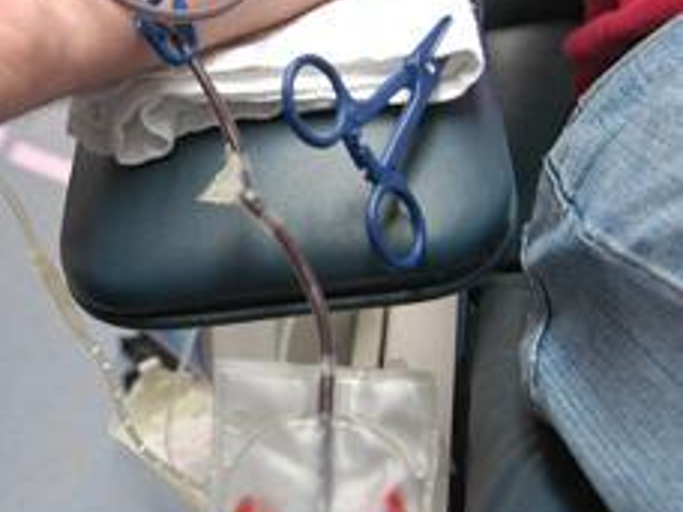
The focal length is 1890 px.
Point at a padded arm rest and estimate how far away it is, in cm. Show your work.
Location: (322, 208)
Opposite edges: (64, 256), (513, 190)
Size in the image = √((513 − 64)² + (256 − 190)²) = 454 px
True size ≈ 20.0 cm
Depth = focal length × true size ÷ size in the image = 1890 × 20.0 ÷ 454 = 83.3 cm
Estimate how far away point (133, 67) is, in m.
0.87
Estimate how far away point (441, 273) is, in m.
0.82
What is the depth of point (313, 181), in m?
0.83
